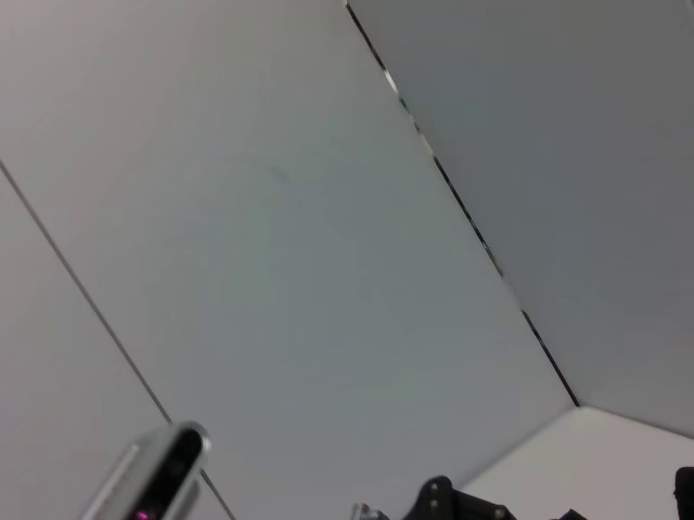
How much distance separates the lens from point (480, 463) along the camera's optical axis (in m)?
0.778

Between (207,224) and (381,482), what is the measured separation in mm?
348

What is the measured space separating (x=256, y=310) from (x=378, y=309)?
138 mm

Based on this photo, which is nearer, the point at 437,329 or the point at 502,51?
the point at 502,51

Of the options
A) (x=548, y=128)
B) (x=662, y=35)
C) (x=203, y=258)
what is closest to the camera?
(x=662, y=35)

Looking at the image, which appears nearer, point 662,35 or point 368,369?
point 662,35

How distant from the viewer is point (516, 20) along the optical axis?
21.20 inches

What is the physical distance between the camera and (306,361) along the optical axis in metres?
0.724

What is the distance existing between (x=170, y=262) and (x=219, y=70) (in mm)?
209

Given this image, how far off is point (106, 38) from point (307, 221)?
27.5 cm

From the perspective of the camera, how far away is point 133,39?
0.679 meters

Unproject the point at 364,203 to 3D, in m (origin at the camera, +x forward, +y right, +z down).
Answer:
(0.740, 0.012, -0.066)

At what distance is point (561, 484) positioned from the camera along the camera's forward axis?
25.78 inches

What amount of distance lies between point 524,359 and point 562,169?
293 mm

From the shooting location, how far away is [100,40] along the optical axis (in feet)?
2.201

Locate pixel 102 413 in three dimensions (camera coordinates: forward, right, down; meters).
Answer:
(0.670, -0.255, 0.154)

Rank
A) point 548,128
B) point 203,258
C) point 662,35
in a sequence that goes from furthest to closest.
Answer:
point 203,258, point 548,128, point 662,35

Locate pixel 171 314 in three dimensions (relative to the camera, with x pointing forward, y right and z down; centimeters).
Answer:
(68.7, -19.0, 5.6)

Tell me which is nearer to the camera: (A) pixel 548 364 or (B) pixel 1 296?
(B) pixel 1 296

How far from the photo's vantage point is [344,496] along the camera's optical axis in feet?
2.420

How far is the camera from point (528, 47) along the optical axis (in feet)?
1.773

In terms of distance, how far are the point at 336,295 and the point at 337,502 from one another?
0.757ft

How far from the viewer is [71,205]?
662 mm
